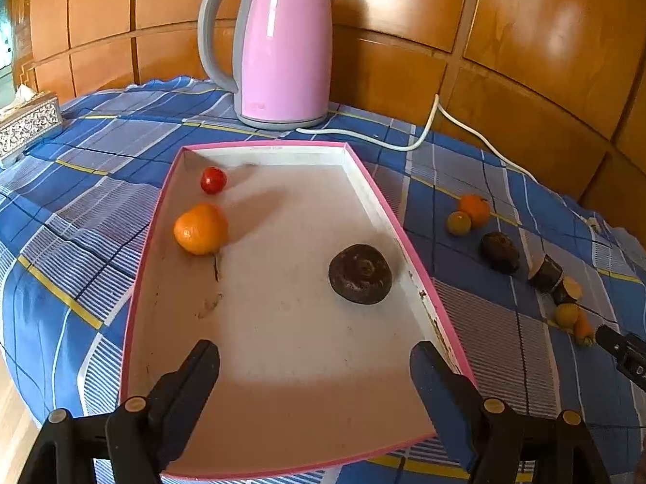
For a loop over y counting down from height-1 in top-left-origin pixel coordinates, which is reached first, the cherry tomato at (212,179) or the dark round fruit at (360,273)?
The dark round fruit.
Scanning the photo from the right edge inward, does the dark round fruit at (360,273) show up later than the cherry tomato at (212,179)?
No.
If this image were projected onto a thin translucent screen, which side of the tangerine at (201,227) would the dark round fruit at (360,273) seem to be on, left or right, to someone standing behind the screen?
Left.
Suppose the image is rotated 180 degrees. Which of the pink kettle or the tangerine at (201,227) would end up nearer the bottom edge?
The pink kettle.
